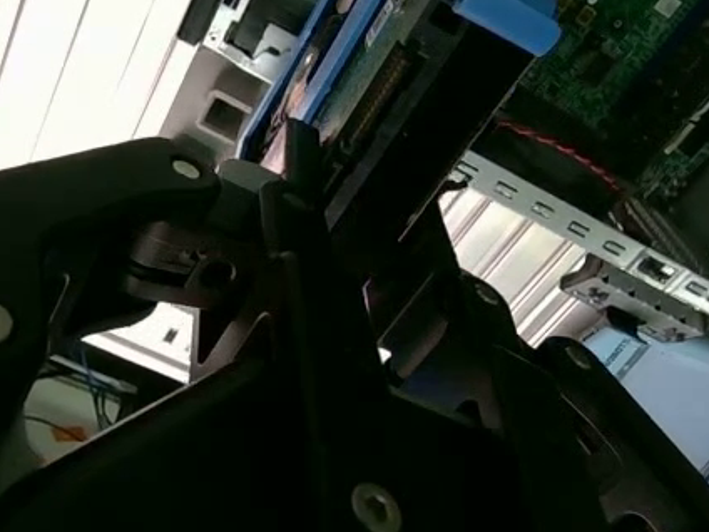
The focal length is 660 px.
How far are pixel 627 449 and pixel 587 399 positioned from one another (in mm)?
10

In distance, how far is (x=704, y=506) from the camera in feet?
0.325

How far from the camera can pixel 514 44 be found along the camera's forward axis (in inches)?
4.71

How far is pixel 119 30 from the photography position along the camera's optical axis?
0.433 m

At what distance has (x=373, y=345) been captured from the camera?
8.9 cm

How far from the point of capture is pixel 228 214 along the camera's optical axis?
0.113 meters

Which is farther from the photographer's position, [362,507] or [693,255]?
[693,255]

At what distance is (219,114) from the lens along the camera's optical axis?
0.432 metres

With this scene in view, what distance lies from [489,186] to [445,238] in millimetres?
187

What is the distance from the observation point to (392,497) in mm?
69

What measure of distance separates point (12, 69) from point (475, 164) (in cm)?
34.0

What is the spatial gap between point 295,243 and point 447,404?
37 mm

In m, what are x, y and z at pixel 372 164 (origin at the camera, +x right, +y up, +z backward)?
(0.003, 0.020, -0.130)

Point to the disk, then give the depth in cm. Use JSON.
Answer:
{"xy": [413, 59], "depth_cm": 12.6}

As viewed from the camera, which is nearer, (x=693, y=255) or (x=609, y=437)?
(x=609, y=437)

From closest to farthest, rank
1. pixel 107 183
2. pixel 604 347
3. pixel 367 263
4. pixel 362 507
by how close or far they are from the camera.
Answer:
pixel 362 507 < pixel 107 183 < pixel 367 263 < pixel 604 347

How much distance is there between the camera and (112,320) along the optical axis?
103 millimetres

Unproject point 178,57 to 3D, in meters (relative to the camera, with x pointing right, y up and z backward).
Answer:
(-0.122, 0.145, -0.445)
